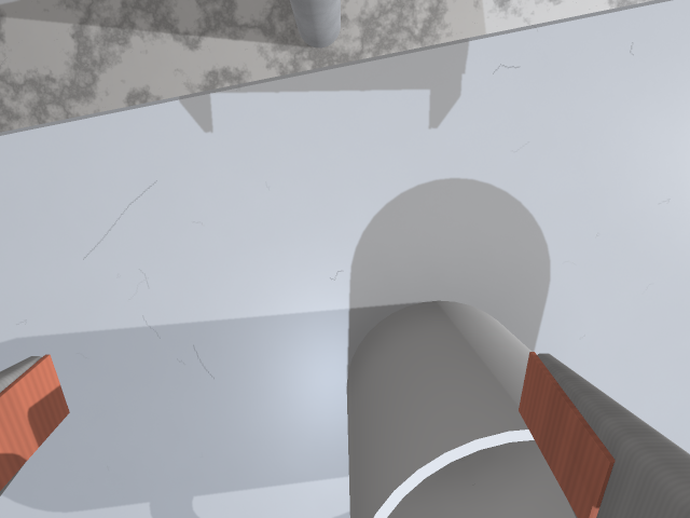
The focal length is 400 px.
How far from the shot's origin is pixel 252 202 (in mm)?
185

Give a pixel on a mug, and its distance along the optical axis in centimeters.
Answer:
[440,414], 10.9 centimeters

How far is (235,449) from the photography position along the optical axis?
0.210 metres

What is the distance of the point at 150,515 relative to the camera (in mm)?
217

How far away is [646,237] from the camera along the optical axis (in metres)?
0.190

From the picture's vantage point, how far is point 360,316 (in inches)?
7.71

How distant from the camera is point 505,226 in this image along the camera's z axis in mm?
188

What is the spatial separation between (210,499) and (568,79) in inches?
10.75

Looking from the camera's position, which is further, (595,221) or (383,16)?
(383,16)

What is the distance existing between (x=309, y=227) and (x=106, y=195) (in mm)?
95

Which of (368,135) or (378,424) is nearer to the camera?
(378,424)

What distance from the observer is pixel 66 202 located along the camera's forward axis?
184 millimetres

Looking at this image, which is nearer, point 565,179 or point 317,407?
point 565,179

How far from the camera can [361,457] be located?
0.126m

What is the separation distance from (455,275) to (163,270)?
0.140 m

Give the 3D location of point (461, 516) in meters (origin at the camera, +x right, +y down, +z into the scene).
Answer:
(0.052, 0.114, 0.176)

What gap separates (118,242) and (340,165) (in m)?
0.111

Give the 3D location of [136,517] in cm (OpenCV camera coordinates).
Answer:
(-11.4, 14.1, 21.7)
